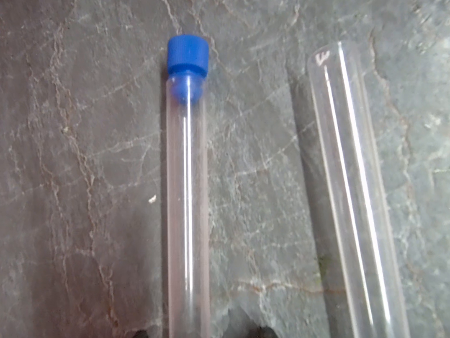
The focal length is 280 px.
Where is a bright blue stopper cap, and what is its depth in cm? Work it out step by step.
Location: (188, 47)
Edge pixels: (168, 53), (208, 57)
Size in pixels = sqrt((208 - 168)**2 + (57 - 53)**2) = 40 px
Actual size ~ 1.5 cm
Distance from the camera = focal length * actual size / size in pixels = 280 * 1.5 / 40 = 10.5 cm
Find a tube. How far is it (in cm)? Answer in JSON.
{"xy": [364, 238], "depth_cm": 9.2}
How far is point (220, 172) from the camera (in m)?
0.108
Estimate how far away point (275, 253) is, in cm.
10.0
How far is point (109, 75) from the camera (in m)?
0.126
